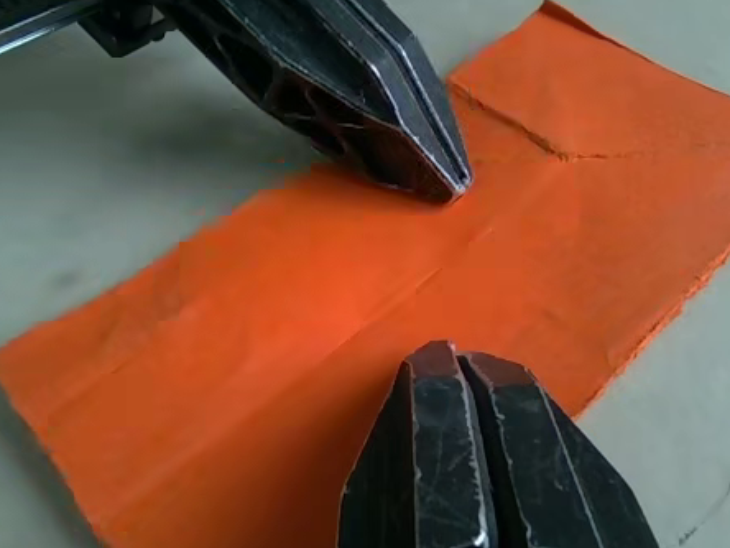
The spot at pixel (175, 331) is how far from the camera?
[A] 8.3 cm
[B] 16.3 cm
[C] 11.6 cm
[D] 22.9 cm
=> [C] 11.6 cm
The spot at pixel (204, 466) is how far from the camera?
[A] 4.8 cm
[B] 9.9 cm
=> [B] 9.9 cm
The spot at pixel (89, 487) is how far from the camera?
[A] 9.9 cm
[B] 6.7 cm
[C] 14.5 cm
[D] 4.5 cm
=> [A] 9.9 cm
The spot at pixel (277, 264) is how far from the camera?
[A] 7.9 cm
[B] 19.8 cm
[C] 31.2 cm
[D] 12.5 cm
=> [D] 12.5 cm
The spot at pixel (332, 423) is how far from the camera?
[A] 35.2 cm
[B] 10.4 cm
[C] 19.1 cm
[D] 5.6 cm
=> [B] 10.4 cm
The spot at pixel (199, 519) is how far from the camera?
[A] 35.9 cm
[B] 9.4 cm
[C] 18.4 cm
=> [B] 9.4 cm
